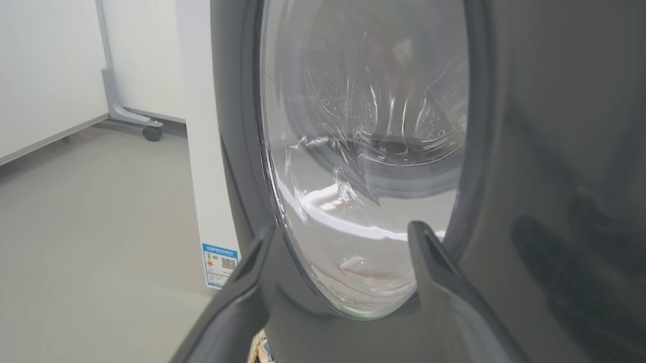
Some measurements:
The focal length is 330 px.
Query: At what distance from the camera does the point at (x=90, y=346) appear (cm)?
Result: 54.3
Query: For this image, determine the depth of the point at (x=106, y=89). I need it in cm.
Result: 105.4
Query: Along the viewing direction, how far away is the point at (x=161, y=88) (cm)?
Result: 104.0
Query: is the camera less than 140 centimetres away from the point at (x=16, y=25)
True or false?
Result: true
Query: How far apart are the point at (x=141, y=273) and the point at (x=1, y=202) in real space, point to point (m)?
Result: 0.457
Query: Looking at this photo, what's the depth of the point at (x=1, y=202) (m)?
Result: 0.812
